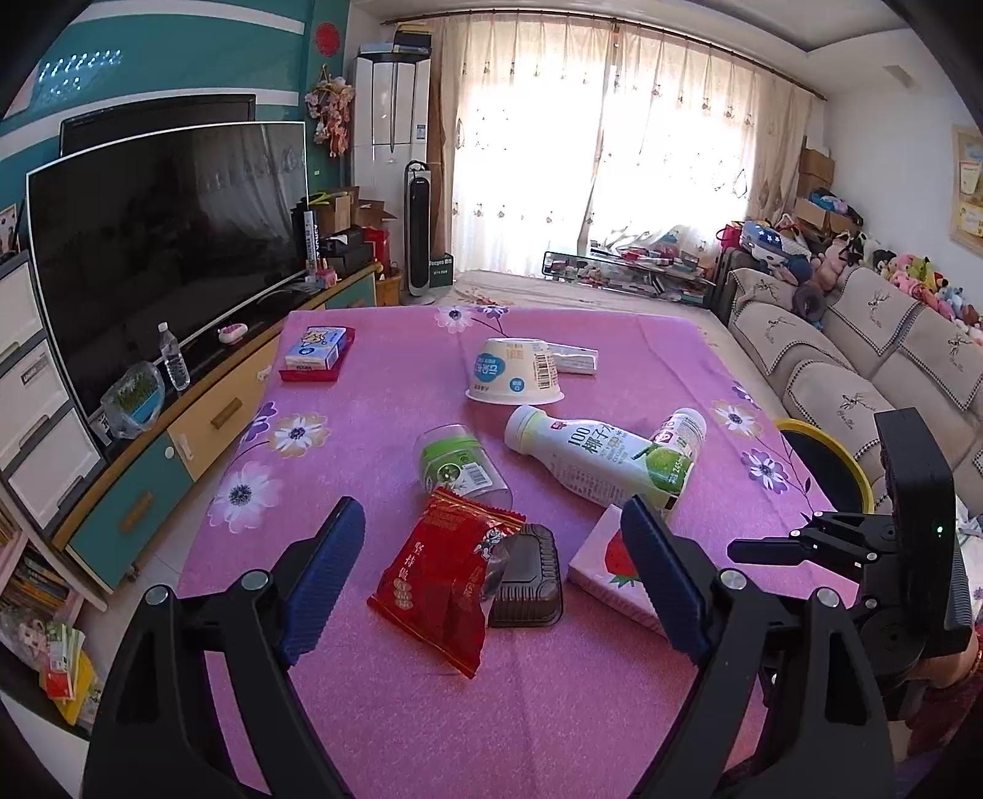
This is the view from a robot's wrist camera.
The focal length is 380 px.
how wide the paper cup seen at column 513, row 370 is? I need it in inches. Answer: 3.0
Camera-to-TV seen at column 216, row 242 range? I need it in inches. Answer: 46.3
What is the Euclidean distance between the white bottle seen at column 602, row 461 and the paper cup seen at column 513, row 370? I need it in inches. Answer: 4.5
